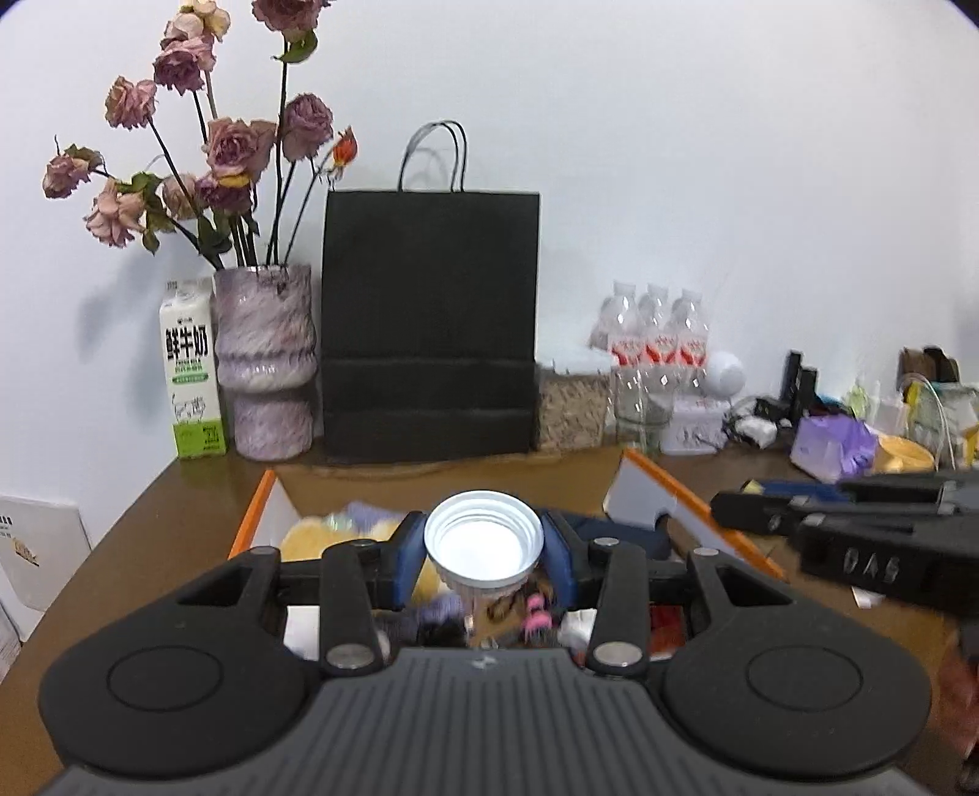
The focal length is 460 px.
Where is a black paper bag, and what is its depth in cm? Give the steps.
Position in the image: (431, 330)
Edges: (320, 325), (535, 327)
Size in the image = sqrt((535 - 320)**2 + (327 - 325)**2) = 215 px
Physical size ~ 25.6 cm
Depth = focal length * physical size / size in the image = 460 * 25.6 / 215 = 54.8 cm
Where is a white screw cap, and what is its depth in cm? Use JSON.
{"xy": [483, 541], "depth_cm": 12.4}
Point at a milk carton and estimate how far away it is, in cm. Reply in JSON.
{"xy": [191, 370], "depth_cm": 50.1}
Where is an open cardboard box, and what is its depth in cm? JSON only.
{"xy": [684, 496], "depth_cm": 33.9}
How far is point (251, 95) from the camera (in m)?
0.480
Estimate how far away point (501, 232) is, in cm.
50.5
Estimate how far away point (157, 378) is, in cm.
58.2
